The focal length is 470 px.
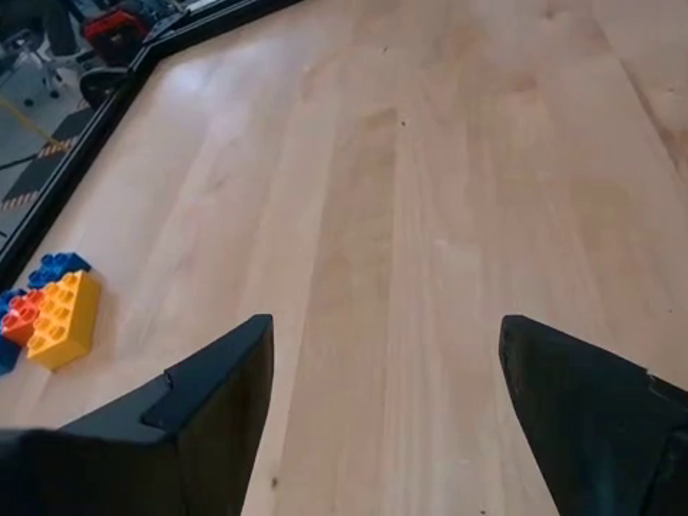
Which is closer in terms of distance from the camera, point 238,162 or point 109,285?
point 109,285

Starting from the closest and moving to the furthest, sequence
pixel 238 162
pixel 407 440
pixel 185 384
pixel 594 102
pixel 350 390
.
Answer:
pixel 185 384 → pixel 407 440 → pixel 350 390 → pixel 594 102 → pixel 238 162

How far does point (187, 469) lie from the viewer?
64 millimetres

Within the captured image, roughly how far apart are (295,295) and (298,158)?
0.129 m

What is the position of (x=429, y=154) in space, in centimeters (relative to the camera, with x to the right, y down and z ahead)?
(5.4, -6.5, 29.3)

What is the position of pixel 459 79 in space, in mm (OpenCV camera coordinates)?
(82, -127, 331)

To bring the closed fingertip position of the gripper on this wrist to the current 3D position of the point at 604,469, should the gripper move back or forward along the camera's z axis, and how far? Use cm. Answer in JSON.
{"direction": "back", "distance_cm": 4.0}

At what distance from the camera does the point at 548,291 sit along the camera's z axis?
0.204m

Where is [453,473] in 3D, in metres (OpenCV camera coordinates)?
(0.041, 0.081, 0.173)

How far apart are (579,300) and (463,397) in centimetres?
6.5

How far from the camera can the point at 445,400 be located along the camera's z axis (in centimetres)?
19.2

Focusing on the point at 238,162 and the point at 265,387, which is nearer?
the point at 265,387

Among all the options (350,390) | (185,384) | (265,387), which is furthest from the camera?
(350,390)

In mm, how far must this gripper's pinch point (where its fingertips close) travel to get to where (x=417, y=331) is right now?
111

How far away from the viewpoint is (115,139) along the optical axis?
1.702 feet

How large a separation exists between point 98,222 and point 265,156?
170 millimetres

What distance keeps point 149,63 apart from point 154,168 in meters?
0.264

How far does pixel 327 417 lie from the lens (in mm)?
207

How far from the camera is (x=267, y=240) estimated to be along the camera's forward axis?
0.994 ft

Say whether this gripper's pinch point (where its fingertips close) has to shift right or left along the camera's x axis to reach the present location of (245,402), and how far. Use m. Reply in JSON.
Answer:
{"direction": "left", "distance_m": 0.028}

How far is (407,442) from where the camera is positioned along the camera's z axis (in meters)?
0.187

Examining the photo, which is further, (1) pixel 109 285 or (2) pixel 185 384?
(1) pixel 109 285

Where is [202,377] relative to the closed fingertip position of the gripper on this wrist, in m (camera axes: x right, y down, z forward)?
(-0.033, -0.001, -0.036)

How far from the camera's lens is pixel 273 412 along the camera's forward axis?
0.724ft

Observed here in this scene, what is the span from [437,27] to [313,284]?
0.262 metres

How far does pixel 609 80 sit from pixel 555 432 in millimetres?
260

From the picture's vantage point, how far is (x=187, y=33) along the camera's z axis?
0.605 meters
